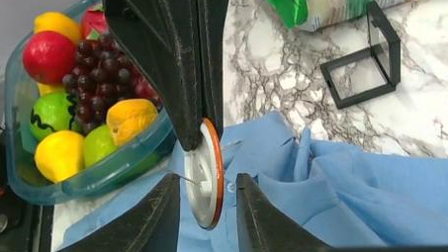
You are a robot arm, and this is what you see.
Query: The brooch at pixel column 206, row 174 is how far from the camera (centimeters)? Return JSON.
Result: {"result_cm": 14.1}
